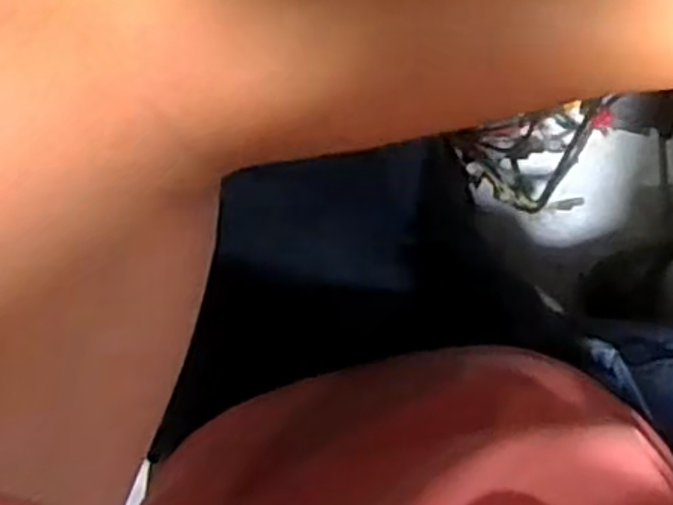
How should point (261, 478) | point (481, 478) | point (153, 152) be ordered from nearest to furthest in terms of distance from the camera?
point (153, 152) → point (481, 478) → point (261, 478)

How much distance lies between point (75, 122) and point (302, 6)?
0.173ft

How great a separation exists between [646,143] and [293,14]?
687mm

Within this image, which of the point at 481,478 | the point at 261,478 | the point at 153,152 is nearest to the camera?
the point at 153,152

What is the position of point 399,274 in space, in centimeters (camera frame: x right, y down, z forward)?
(3.9, 1.2, 50.3)

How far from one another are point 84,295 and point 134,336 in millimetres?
18

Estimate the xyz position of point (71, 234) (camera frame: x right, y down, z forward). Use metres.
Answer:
(-0.051, -0.005, 0.185)

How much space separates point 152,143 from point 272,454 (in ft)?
0.749

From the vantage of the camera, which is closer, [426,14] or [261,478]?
[426,14]

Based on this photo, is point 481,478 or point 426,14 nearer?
point 426,14

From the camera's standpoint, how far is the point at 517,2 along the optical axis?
7.87 inches

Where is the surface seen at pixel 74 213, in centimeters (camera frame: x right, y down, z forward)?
(-5.1, -0.9, 18.5)

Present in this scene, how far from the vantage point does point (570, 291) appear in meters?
0.837

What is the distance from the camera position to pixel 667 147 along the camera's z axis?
807 mm

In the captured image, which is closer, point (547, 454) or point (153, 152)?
point (153, 152)

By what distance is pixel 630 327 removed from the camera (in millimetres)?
606

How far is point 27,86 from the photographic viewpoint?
183 mm

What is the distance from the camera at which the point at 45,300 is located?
184mm

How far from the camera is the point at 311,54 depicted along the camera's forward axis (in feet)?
0.644

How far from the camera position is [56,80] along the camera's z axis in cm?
18.4

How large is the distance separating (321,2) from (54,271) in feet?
0.258

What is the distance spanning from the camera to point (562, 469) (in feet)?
1.139

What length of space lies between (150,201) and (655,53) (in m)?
0.134
